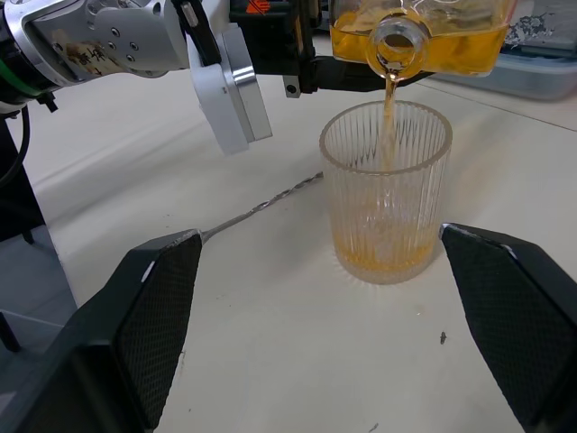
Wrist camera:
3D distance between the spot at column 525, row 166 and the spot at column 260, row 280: 225mm
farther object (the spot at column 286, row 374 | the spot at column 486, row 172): the spot at column 486, row 172
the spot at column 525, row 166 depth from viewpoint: 278mm
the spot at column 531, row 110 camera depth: 325mm
